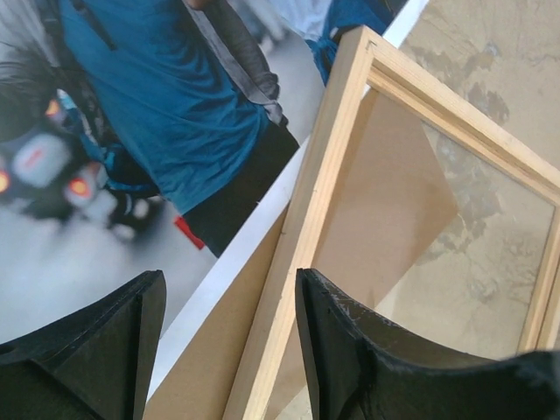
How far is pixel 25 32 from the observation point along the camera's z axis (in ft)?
0.54

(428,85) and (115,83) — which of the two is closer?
(115,83)

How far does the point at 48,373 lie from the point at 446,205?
318mm

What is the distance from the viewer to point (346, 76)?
0.787 feet

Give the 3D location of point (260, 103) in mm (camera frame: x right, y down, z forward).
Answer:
(-12, -64, 227)

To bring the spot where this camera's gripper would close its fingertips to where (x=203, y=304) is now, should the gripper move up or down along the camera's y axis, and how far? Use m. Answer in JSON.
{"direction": "down", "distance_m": 0.029}

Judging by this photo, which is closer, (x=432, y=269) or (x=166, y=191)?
(x=166, y=191)

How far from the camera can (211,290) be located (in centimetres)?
21.9

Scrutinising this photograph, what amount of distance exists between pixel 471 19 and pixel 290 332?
0.29 metres

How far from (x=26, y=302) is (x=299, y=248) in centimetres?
14.9

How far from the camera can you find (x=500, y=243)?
1.215 ft

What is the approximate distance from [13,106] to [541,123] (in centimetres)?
44.2

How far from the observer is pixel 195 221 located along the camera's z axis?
212mm

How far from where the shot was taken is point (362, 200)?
0.901 feet

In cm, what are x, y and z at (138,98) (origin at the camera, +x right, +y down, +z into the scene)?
(-7.4, -5.8, 19.1)

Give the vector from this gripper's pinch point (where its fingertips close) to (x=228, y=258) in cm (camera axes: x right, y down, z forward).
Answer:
(-1.2, 0.3, 7.7)

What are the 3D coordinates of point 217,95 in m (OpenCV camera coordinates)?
(-0.036, -0.065, 0.213)

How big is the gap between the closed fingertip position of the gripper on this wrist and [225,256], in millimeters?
77

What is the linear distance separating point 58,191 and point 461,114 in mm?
282

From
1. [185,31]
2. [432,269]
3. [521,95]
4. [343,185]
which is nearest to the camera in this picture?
[185,31]

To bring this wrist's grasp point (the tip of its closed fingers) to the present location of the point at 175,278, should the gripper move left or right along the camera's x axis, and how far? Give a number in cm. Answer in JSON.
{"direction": "left", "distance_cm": 4.0}

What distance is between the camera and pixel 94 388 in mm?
78

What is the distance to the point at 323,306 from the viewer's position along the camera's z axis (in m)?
0.11

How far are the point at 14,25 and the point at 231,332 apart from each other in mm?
195

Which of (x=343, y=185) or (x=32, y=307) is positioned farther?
(x=343, y=185)

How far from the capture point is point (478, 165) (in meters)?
0.34

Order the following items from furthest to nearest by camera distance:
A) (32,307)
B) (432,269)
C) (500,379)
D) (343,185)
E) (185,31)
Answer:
(432,269) > (343,185) > (185,31) > (32,307) > (500,379)
